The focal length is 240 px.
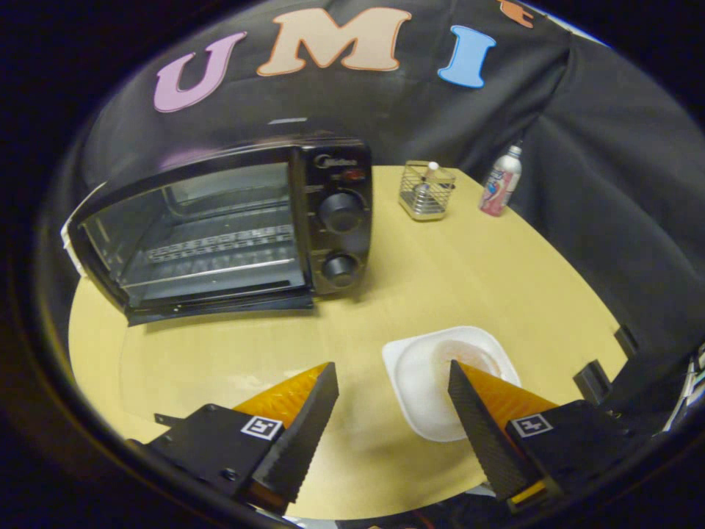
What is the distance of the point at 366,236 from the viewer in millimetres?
230

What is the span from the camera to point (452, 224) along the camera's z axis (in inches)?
18.27

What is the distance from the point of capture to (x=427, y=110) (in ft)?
1.745

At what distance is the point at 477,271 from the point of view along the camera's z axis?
35.3 centimetres

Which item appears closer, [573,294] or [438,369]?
[438,369]

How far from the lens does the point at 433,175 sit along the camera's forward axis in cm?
38.6

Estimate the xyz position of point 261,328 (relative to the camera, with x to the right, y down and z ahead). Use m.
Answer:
(-0.109, 0.082, 0.260)

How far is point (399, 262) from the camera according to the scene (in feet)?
1.183

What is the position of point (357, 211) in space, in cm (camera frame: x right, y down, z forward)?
(0.3, -4.9, 19.4)

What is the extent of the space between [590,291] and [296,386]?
56.2 centimetres

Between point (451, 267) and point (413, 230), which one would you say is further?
point (413, 230)

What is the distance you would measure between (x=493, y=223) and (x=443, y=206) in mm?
145

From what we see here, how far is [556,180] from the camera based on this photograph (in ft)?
1.810

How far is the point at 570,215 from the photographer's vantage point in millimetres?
536

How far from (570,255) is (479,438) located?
861 mm

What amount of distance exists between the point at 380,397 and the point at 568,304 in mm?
373

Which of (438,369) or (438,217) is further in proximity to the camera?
(438,217)

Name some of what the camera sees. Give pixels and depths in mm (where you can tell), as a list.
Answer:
- wire basket [425,192]
- white plate [416,375]: 211 mm
- toaster oven [217,228]
- bottle [501,184]: 436 mm
